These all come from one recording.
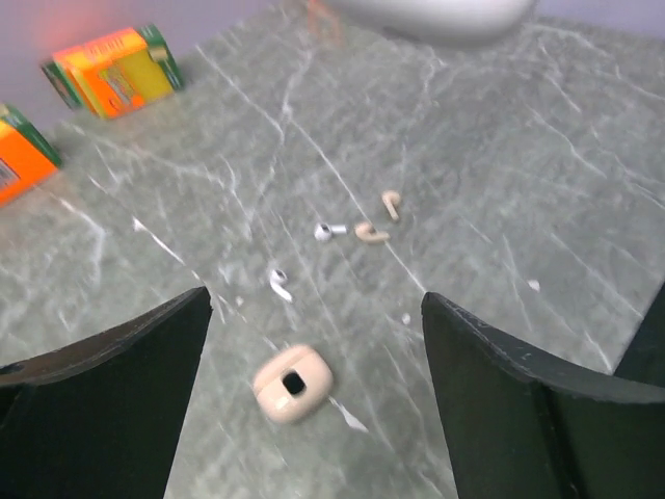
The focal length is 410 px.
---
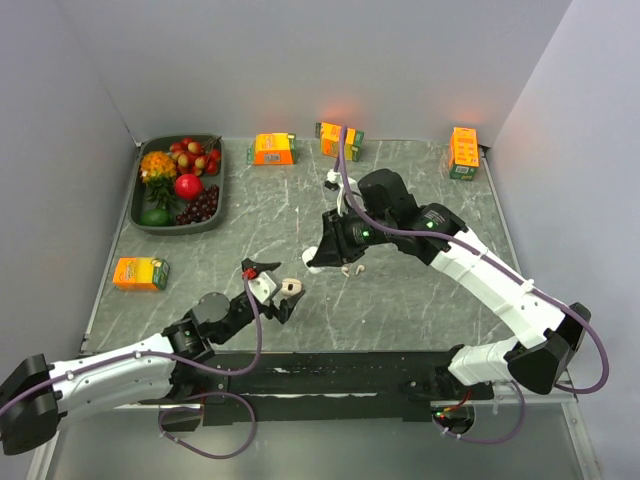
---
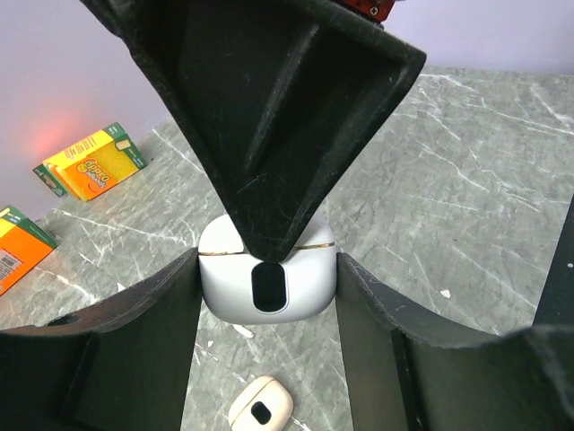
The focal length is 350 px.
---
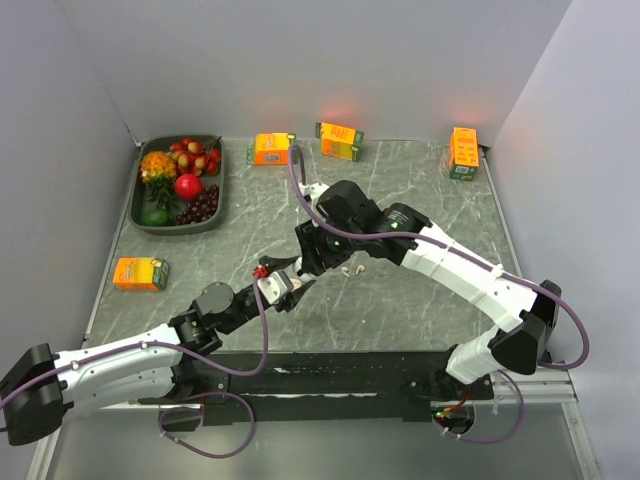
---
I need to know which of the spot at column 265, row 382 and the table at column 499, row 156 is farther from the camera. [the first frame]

The table at column 499, row 156.

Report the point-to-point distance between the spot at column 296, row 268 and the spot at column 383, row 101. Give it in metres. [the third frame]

Around 0.067 metres.

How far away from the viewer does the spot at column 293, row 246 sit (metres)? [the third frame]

Around 0.121 metres.

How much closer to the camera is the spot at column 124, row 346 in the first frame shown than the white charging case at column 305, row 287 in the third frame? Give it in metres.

0.036 metres.

